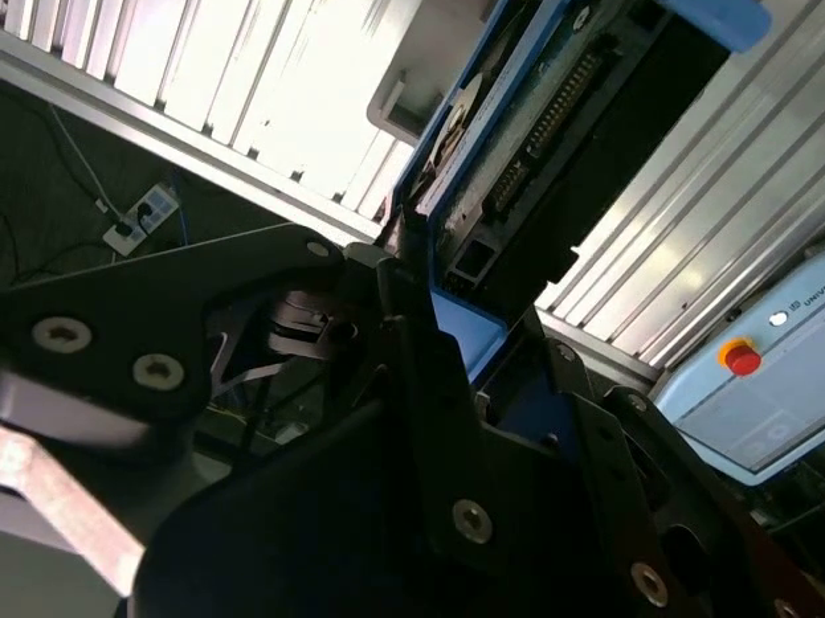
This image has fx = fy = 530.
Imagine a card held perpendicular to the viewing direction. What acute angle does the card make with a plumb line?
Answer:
56 degrees
